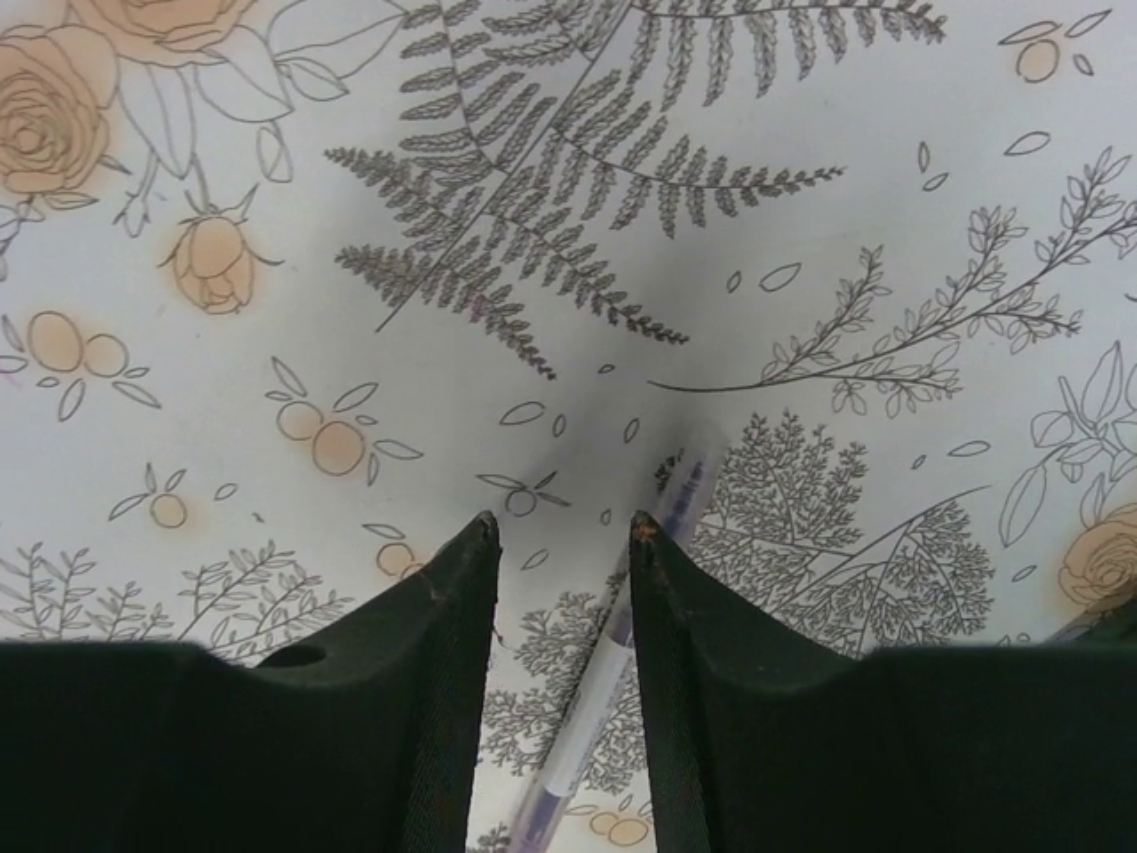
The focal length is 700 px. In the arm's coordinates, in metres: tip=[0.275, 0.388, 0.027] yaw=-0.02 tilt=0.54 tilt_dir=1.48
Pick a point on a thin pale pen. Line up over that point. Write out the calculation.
Thin pale pen: at (601, 722)
Going straight down, the gripper lands at: (561, 506)
Offset right in the image ≈ 0.010 m
Offset up in the image ≈ -0.061 m
Image right, in the arm's axes = (cos(yaw), sin(yaw)) = (cos(-0.02), sin(-0.02)) = (1.000, -0.020)
Image up, in the arm's axes = (-sin(yaw), cos(yaw)) = (0.020, 1.000)
Move = offset right × image right + offset up × image up = 0.010 × (1.000, -0.020) + (-0.061) × (0.020, 1.000) = (0.009, -0.061) m
Goal = tip + move = (0.275, 0.388) + (0.009, -0.061) = (0.284, 0.327) m
Length of the move = √(0.009² + (-0.061)²) = 0.062 m
Already lined up (within 0.02 m)? 0.062 ≥ 0.02, so no
